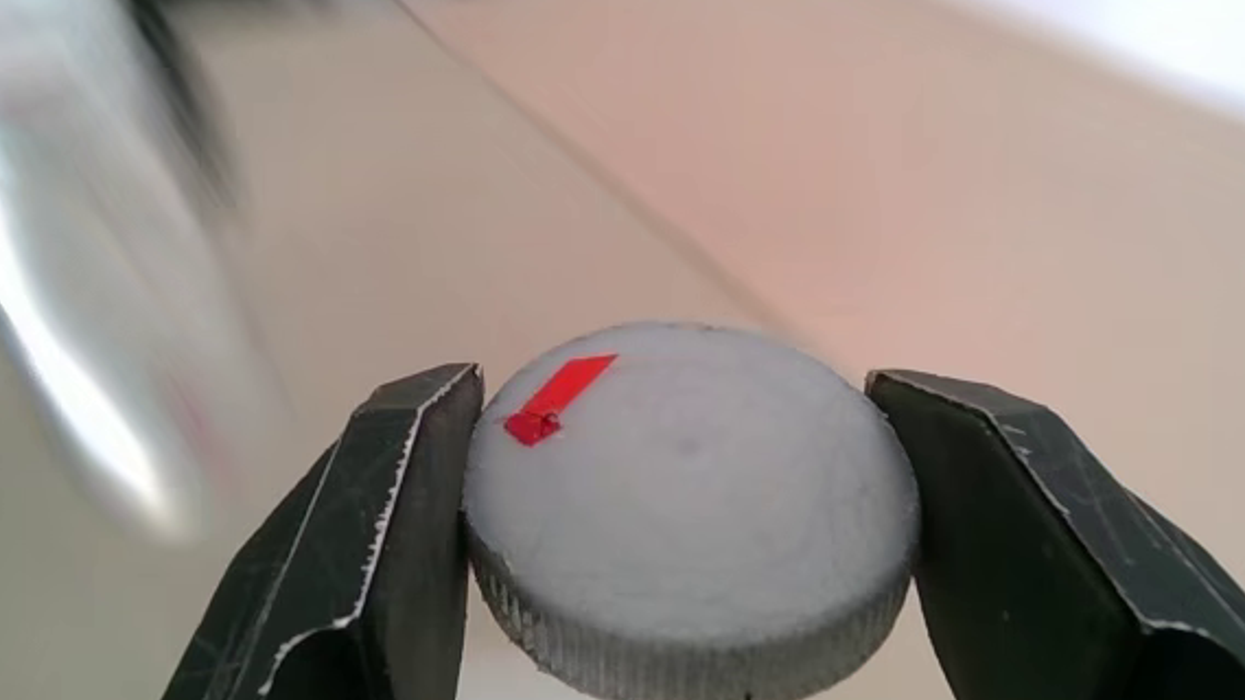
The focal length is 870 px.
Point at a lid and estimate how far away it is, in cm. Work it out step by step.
Pixel: (688, 506)
Edge pixels: (465, 502), (917, 539)
Span in the image = √((917 − 465)² + (539 − 502)²) = 454 px
Actual span ≈ 4.3 cm
Distance = focal length × actual span / span in the image = 870 × 4.3 / 454 = 8.2 cm
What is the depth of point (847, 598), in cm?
7.5
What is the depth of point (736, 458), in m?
0.087
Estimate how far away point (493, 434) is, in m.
0.093
